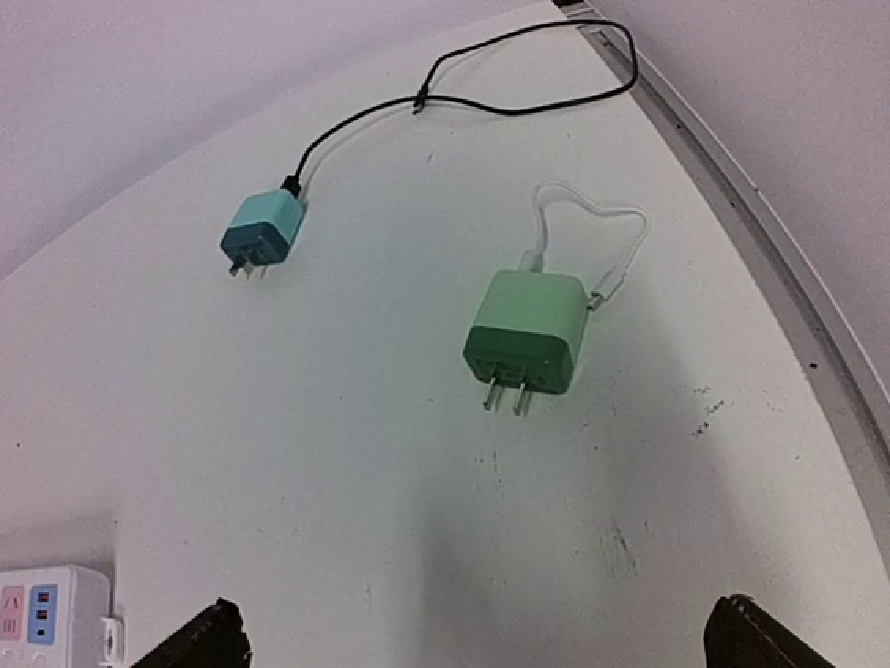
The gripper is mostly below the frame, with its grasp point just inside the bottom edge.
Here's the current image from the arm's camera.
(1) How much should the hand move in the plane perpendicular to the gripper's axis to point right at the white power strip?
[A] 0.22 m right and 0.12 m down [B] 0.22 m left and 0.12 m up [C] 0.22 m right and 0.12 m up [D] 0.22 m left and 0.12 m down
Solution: [D]
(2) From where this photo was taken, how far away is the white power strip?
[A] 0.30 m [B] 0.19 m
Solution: [B]
